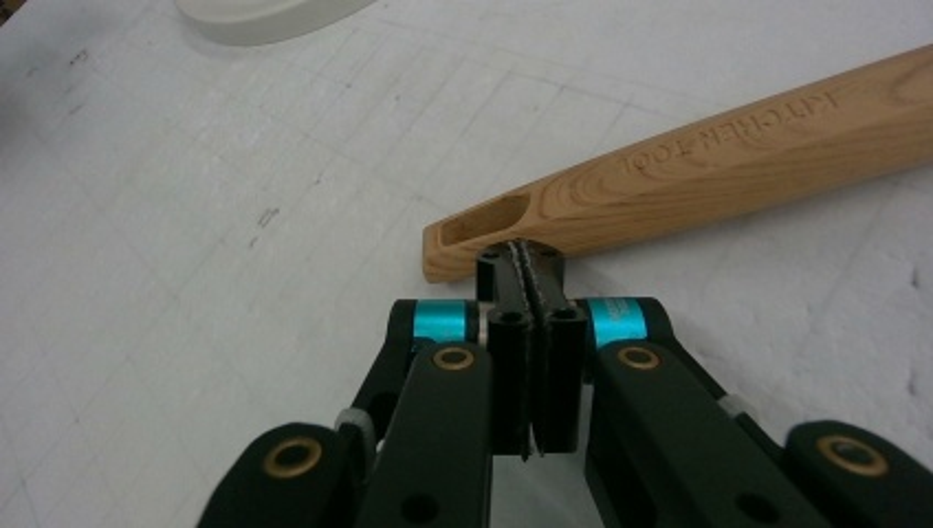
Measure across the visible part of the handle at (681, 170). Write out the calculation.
True size ≈ 2.0 cm
Edge pixels: (669, 133), (699, 225)
Apparent size = √((699 - 669)² + (225 - 133)²) = 97 px
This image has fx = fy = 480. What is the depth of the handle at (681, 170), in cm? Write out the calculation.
Distance = focal length × true size / apparent size = 480 × 2.0 / 97 = 9.9 cm
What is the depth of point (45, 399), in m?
0.164
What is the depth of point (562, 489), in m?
0.090
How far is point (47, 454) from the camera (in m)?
0.152
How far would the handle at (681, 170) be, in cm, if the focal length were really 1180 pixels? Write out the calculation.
Distance = focal length × true size / apparent size = 1180 × 2.0 / 97 = 24.3 cm
